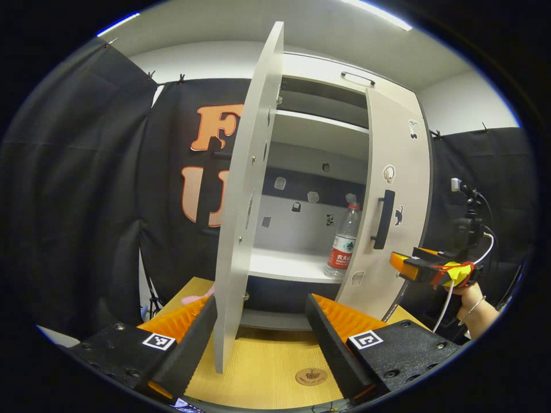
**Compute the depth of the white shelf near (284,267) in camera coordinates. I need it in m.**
0.489m

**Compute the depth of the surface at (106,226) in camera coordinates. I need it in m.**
0.581m

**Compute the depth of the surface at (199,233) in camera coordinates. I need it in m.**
0.866m

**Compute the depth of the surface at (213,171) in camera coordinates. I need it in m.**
0.830m

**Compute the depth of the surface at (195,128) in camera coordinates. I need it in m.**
0.820m

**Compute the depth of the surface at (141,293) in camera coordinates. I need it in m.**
0.818m

